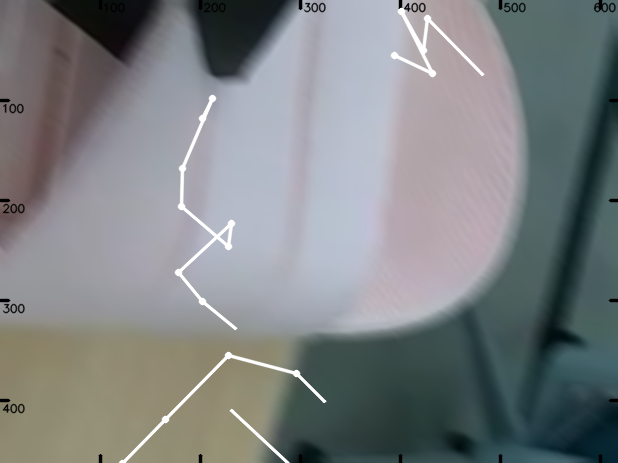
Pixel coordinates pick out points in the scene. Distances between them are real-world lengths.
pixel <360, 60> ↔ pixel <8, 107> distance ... 1.9 in
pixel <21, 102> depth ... 3.7 in
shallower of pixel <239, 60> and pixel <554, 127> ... pixel <239, 60>
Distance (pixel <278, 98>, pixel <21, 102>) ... 1.3 in
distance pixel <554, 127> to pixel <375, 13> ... 66.5 in
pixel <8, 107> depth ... 3.7 in
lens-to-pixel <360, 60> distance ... 4.5 in
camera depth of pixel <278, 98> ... 4.0 in
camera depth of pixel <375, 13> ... 4.5 in
